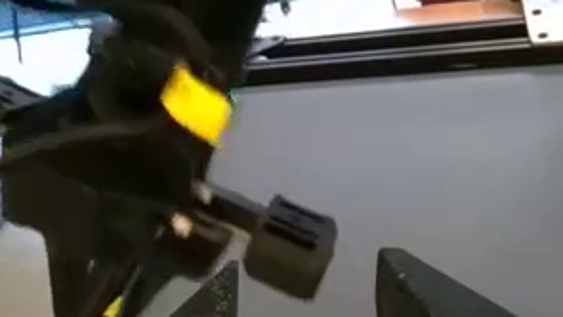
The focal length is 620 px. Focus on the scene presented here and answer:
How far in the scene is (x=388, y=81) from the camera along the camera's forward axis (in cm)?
58.5

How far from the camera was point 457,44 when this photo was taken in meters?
0.582

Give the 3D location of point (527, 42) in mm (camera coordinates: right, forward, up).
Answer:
(216, 563, 102)

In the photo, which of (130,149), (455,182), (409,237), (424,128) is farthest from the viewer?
(424,128)

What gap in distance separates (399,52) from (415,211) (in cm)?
22.2

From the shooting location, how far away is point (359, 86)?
584mm

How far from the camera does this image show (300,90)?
598mm

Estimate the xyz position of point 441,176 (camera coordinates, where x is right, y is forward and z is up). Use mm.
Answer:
(113, 449, -13)

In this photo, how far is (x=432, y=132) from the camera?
1.630 feet

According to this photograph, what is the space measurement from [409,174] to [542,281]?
0.130m

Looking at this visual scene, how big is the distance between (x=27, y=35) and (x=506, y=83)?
3.469 metres

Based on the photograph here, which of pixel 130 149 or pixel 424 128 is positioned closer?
pixel 130 149

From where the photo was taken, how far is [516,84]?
537mm

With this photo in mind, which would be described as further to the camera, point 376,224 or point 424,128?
point 424,128

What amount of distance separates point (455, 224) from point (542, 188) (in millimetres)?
67

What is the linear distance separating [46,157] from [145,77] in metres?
0.041

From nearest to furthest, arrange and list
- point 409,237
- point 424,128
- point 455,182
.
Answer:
point 409,237 < point 455,182 < point 424,128

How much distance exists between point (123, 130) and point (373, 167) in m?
0.308

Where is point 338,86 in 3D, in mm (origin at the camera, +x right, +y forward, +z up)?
(53, 592, 67)

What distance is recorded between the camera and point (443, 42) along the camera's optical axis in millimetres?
610

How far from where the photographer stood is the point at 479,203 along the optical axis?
1.366ft

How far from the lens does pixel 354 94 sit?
1.876 feet
